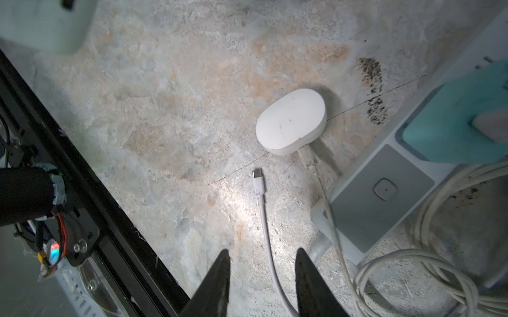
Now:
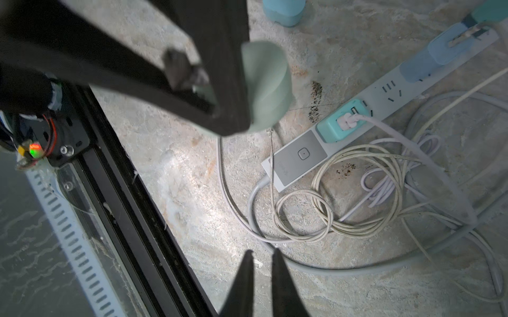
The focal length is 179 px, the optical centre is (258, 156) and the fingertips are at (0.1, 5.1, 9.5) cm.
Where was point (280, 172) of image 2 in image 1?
[349, 231]
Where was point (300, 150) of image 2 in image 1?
[376, 185]
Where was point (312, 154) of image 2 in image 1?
[402, 186]
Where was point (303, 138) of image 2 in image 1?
[376, 161]
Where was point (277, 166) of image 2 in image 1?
[342, 222]
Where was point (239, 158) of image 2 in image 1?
[274, 209]
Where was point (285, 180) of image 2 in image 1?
[363, 242]
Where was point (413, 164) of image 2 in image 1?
out of view
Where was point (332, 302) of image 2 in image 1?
out of view
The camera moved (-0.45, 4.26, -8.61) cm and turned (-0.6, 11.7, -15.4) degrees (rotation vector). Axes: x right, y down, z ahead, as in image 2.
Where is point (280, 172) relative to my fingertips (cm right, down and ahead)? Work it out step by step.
Same point in image 1: (349, 231)
Lens distortion: small
With the camera's turn undone = (349, 231) rotated by (0.6, -11.7, 15.4) degrees = (286, 239)
Parallax in y = 239 - 172 = 67 px
Pixels from centre = 239 - 156 = 83 px
Depth = (focal length × move down - pixels from centre × move ahead) / parallax = (179 × 4.26 - 83 × (-8.61)) / 67 = (762.54 - (-714.63)) / 67 = 1477.17 / 67 = 22.0 cm
Right of the camera ≈ 2.7 cm
Down from the camera ≈ 1.8 cm
Offset = (right, down, depth) - fingertips = (2.7, 1.8, 22.0) - (0.1, 5.1, 9.5) = (2.6, -3.3, 12.5) cm
Is that point where the fingertips would close? no
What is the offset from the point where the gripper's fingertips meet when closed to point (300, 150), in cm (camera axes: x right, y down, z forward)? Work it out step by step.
Same point in image 1: (376, 185)
Lens distortion: small
With the camera's turn undone = (376, 185) rotated by (0.6, -11.7, 15.4) degrees = (319, 203)
Parallax in y = 203 - 150 = 53 px
Pixels from centre = 203 - 156 = 47 px
Depth = (focal length × move down - pixels from centre × move ahead) / parallax = (179 × 4.26 - 47 × (-8.61)) / 53 = (762.54 - (-404.67)) / 53 = 1167.21 / 53 = 22.0 cm
Right of the camera = (x - centre x) × depth / focal length = (300 - 258) × 22.0 / 179 = 5.2 cm
Down from the camera = (y - centre y) × depth / focal length = (150 - 156) × 22.0 / 179 = -0.7 cm
Offset = (right, down, depth) - fingertips = (5.2, -0.7, 22.0) - (0.1, 5.1, 9.5) = (5.1, -5.8, 12.5) cm
Is that point where the fingertips would close? no
